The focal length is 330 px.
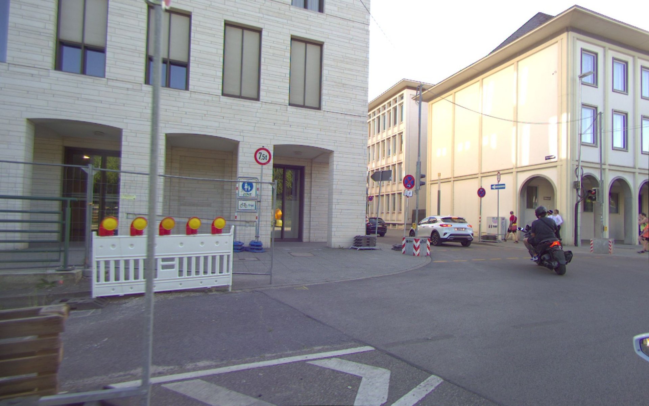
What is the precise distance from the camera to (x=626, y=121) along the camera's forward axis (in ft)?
64.5

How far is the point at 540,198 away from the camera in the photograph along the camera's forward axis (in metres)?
21.7

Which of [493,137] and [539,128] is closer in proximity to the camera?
[539,128]

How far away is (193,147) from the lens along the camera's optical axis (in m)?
13.9

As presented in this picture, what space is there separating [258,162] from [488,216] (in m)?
16.7

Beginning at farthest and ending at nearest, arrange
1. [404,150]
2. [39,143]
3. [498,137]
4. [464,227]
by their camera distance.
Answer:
[404,150] > [498,137] > [464,227] > [39,143]

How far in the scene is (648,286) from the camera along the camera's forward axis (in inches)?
271

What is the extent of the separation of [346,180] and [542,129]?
13230mm

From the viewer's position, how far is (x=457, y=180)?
82.5 feet

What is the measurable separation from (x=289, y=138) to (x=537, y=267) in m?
8.80

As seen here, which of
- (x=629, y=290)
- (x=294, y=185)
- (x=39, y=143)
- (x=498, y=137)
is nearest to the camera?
(x=629, y=290)

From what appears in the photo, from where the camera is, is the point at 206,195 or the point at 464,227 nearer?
the point at 206,195

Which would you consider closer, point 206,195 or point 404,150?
point 206,195

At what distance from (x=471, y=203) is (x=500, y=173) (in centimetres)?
307

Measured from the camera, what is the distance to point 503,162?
21.3 metres

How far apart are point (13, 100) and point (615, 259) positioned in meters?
18.6

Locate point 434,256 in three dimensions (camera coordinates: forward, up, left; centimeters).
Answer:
(1101, -163, -356)

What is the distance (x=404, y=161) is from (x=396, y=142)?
8.90ft

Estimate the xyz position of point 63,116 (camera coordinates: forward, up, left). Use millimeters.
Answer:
(9978, 2546, 7902)

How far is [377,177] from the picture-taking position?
43.7ft

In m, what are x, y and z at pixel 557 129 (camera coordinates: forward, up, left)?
(17.99, 3.93, -12.47)

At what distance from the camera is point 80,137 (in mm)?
12446

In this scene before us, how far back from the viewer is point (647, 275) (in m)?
7.87
